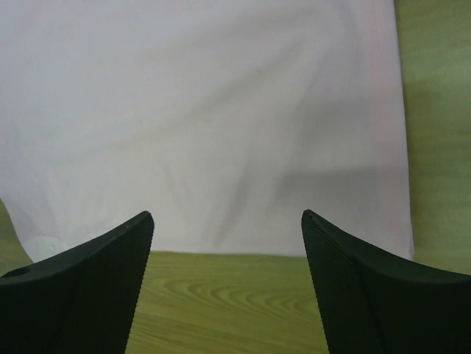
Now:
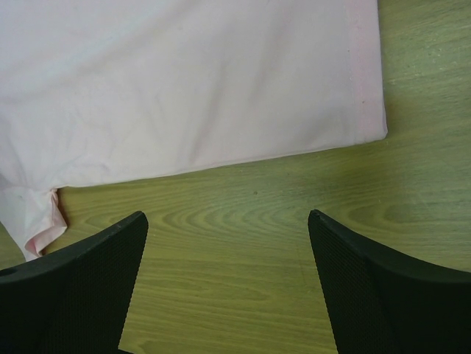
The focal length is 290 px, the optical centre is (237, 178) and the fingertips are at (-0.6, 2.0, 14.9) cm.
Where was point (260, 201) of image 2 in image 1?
[285, 290]
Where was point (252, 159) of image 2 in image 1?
[277, 252]
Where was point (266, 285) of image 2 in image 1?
out of view
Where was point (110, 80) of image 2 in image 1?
[140, 157]
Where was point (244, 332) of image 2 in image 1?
out of view
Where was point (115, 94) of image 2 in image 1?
[145, 170]
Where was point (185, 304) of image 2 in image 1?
out of view
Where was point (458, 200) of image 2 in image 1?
out of view
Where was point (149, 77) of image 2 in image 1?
[177, 161]
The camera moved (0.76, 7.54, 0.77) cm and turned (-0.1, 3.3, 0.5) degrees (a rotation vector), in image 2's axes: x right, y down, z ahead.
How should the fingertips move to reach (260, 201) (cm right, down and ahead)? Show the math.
Same point in image 1: (285, 290)
Lens distortion: small
Corrected for the turn = (285, 290) rotated by (0.1, -3.3, -0.5) degrees = (269, 288)
Shift in y = 288 - 201 = 87 px
Pixels from centre = 288 - 178 = 110 px
Depth = (focal length * move down - pixels from centre * move ahead) / shift = (290 * 7.54 - 110 * 0.77) / 87 = (2186.6 - 84.7) / 87 = 2101.9 / 87 = 24.2 cm
Right of the camera = (x - centre x) * depth / focal length = (260 - 237) * 24.2 / 290 = 1.9 cm
Down from the camera = (y - centre y) * depth / focal length = (201 - 178) * 24.2 / 290 = 1.9 cm
From the fingertips = (right, down, depth) - fingertips = (1.9, 1.9, 24.2) - (-0.6, 2.0, 14.9) = (2.5, -0.1, 9.3) cm
Between the fingers? no
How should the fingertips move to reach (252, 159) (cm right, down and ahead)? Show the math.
Same point in image 1: (277, 252)
Lens distortion: small
Corrected for the turn = (277, 252) rotated by (0.1, -3.3, -0.5) degrees = (261, 251)
Shift in y = 251 - 159 = 92 px
Pixels from centre = 251 - 178 = 73 px
Depth = (focal length * move down - pixels from centre * move ahead) / shift = (290 * 7.54 - 73 * 0.77) / 92 = (2186.6 - 56.21) / 92 = 2130.39 / 92 = 23.2 cm
Right of the camera = (x - centre x) * depth / focal length = (252 - 237) * 23.2 / 290 = 1.2 cm
Down from the camera = (y - centre y) * depth / focal length = (159 - 178) * 23.2 / 290 = -1.5 cm
From the fingertips = (right, down, depth) - fingertips = (1.2, -1.5, 23.2) - (-0.6, 2.0, 14.9) = (1.8, -3.5, 8.3) cm
Between the fingers? no
